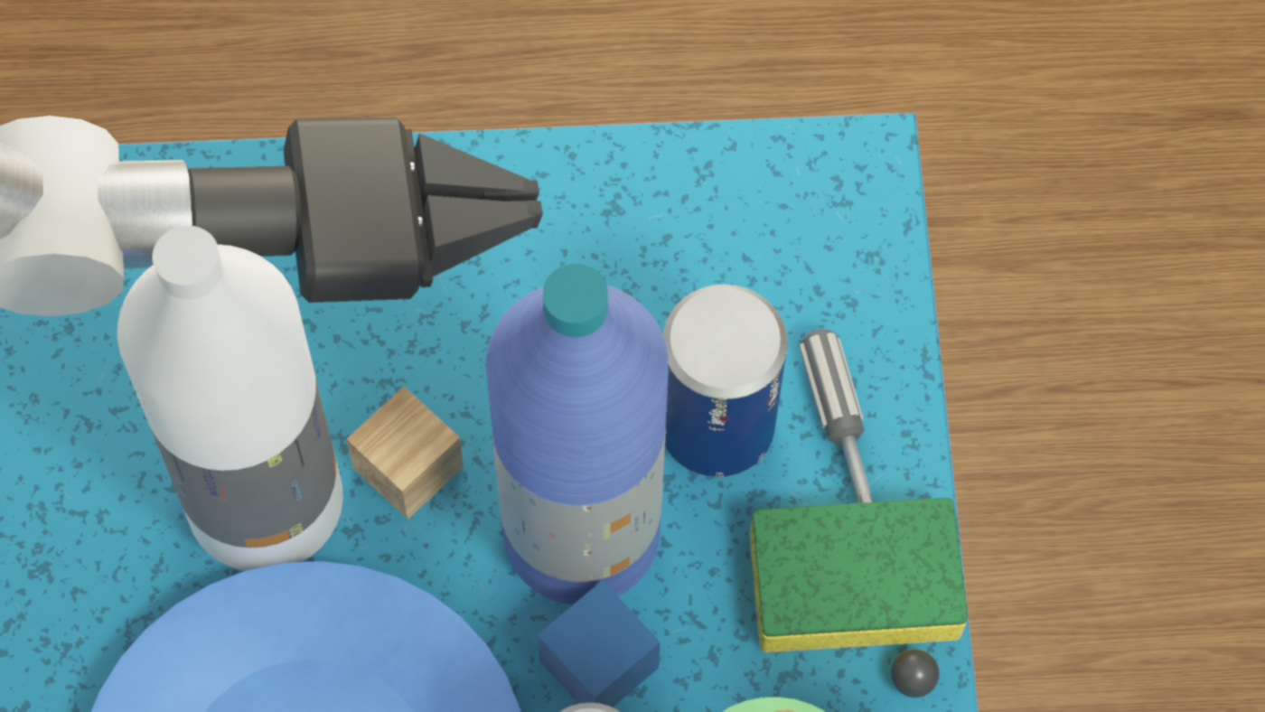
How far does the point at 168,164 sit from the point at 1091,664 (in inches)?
46.26

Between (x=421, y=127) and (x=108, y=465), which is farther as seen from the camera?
(x=421, y=127)

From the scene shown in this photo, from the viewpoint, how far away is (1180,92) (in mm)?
2565

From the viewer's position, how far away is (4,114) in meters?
2.545

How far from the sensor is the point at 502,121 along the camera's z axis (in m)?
2.546

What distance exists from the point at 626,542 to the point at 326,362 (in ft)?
0.771

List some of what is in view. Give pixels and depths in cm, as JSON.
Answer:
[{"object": "screwdriver", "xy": [836, 400], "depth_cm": 152.4}, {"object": "block", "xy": [406, 452], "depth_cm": 148.6}]

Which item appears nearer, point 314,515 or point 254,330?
point 254,330

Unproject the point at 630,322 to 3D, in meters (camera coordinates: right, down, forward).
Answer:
(-0.001, -0.016, 1.275)

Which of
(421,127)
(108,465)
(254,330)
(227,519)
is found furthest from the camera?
(421,127)

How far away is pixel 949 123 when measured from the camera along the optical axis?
8.363 feet

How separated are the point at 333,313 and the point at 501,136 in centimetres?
15.0

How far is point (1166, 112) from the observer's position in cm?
255.6

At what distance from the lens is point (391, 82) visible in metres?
2.562

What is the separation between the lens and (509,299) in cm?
157.3

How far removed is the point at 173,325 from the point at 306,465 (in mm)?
169

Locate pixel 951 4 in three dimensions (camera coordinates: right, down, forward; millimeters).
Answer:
(306, -337, 2602)

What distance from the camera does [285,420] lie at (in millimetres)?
1343
